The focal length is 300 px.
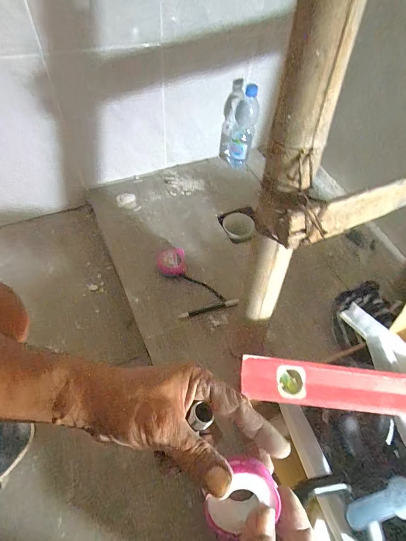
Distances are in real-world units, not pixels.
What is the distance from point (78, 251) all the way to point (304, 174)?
64.4 cm

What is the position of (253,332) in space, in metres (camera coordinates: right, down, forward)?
(0.109, 0.135, 0.649)

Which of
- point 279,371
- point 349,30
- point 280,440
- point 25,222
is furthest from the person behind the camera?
point 25,222

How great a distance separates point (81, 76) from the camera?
2.337 ft

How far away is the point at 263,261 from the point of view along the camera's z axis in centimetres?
45.8

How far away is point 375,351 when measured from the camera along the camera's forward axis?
20.11 inches

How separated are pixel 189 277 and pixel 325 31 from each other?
0.51m

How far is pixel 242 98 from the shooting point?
0.84 m

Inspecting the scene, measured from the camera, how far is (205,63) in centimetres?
81.1

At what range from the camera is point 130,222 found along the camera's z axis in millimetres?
838

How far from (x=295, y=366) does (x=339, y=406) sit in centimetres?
8.5

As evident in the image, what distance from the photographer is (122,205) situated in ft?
2.77

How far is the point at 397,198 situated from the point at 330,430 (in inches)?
15.06

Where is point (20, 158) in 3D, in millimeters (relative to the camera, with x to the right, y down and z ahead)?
(-505, -309, 821)

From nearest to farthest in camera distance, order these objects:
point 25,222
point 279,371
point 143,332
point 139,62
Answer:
point 279,371 → point 143,332 → point 139,62 → point 25,222

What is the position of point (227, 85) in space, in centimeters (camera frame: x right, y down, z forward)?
(7.1, -53.4, 86.0)

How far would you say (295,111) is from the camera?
1.095 ft

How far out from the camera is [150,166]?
93.0 centimetres

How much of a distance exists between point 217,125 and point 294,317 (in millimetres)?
638

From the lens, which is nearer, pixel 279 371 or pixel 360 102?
pixel 279 371

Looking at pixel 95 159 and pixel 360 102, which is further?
pixel 95 159

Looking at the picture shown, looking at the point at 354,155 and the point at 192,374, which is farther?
the point at 354,155

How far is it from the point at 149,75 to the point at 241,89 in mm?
257
